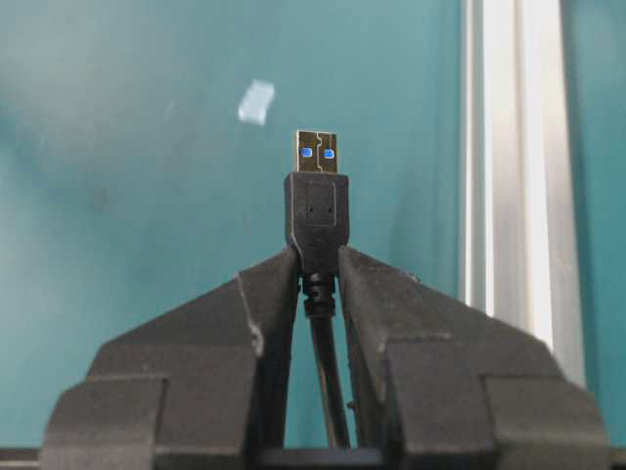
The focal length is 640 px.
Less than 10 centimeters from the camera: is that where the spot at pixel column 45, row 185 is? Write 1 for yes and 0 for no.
0

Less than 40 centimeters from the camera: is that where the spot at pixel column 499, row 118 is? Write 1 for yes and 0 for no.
1

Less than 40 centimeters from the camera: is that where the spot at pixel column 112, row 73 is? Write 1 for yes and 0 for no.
1

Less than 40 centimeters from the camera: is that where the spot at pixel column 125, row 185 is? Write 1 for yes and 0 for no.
1

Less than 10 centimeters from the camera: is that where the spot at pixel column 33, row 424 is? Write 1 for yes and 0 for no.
0

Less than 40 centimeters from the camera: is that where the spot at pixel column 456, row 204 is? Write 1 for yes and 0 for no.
1

